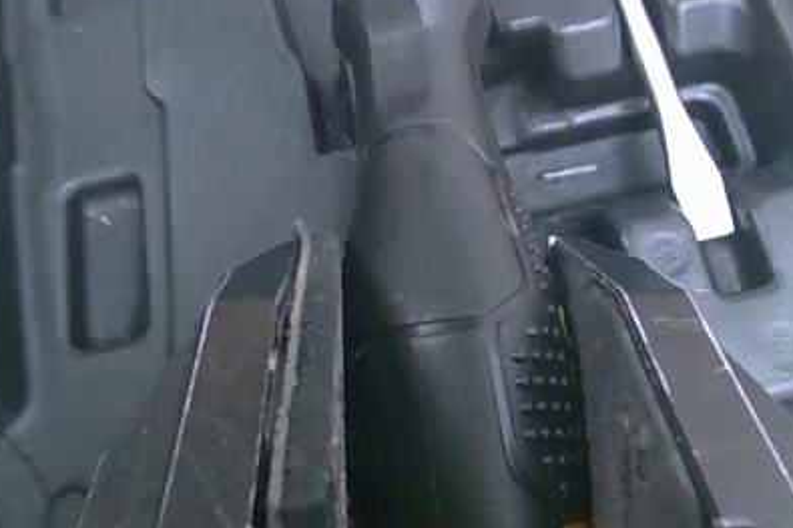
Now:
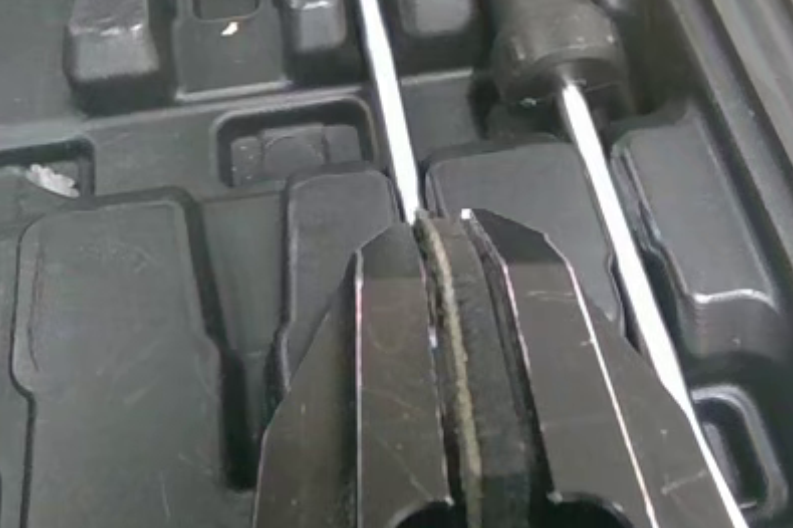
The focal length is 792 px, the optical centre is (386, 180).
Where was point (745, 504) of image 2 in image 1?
[724, 170]
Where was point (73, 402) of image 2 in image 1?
[194, 107]
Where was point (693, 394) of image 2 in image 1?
[681, 92]
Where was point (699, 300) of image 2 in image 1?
[682, 7]
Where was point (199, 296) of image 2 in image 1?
[282, 27]
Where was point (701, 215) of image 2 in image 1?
out of view
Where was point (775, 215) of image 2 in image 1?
out of view
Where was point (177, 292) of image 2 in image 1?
[265, 26]
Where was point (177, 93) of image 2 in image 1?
out of view
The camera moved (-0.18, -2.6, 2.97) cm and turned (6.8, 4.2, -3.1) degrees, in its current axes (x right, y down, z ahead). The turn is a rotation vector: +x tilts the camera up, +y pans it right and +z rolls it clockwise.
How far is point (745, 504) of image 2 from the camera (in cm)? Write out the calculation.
In image 1: (724, 170)
Lens distortion: small
Without the rotation = (724, 170) rotated by (-6.8, -4.2, 3.1) degrees = (657, 280)
Disparity in y = 280 - 504 = -224 px
Pixels from centre = 280 - 180 = 100 px
Depth = (focal length * move down - pixels from centre * move ahead) / disparity = (792 * (-2.6) - 100 * 2.97) / (-224) = (-2059.2 - 297) / (-224) = -2356.2 / (-224) = 10.5 cm
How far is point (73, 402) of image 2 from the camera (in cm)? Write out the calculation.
In image 1: (194, 107)
Lens distortion: small
Without the rotation = (194, 107) rotated by (-6.8, -4.2, 3.1) degrees = (134, 189)
Disparity in y = 189 - 402 = -213 px
Pixels from centre = 189 - 180 = 9 px
Depth = (focal length * move down - pixels from centre * move ahead) / disparity = (792 * (-2.6) - 9 * 2.97) / (-213) = (-2059.2 - 26.73) / (-213) = -2085.93 / (-213) = 9.8 cm
